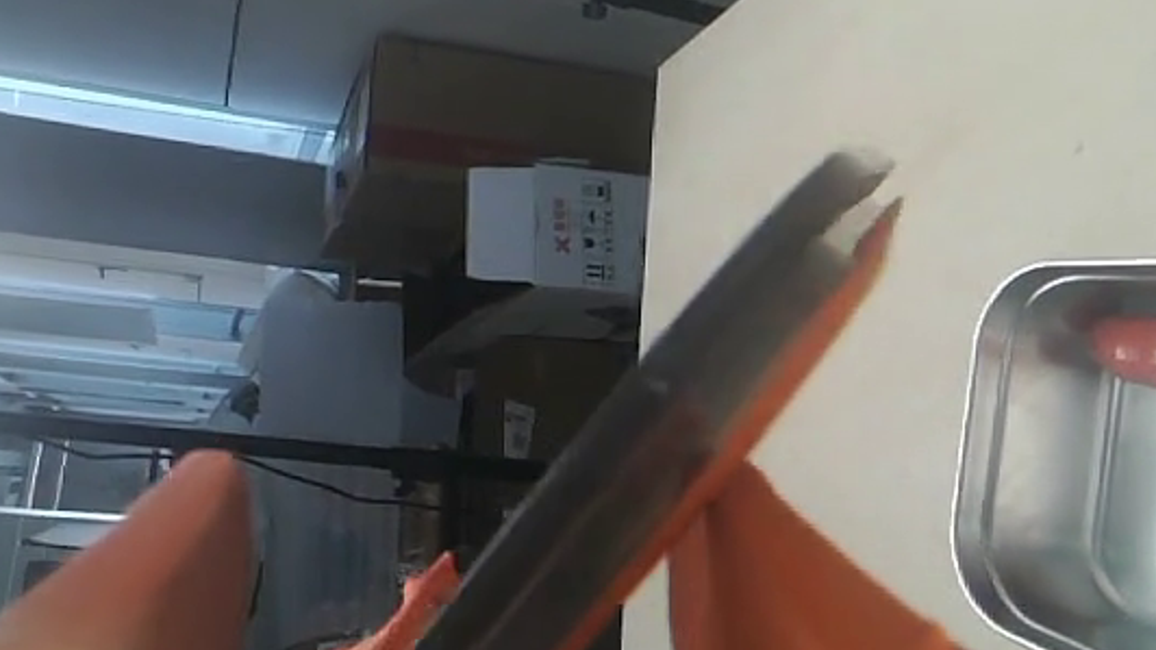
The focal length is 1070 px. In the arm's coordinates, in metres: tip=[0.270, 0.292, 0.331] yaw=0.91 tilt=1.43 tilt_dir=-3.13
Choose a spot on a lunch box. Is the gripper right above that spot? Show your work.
Lunch box: pixel (998, 511)
Where the gripper would land: right of the image
Error right in the image ~ -0.267 m
Error up in the image ~ 0.104 m
Image right, in the arm's axes = (cos(yaw), sin(yaw)) = (cos(0.91), sin(0.91)) = (0.614, 0.790)
Image up, in the arm's axes = (-sin(yaw), cos(yaw)) = (-0.790, 0.614)
Move = error right * image right + error up * image up = -0.267 * (0.614, 0.790) + 0.104 * (-0.790, 0.614) = (-0.246, -0.147) m
Goal = tip + move = (0.270, 0.292) + (-0.246, -0.147) = (0.024, 0.145) m
Distance to move = sqrt((-0.246)**2 + (-0.147)**2) = 0.287 m
Lined up (within 0.02 m)? 0.287 >= 0.02, so no
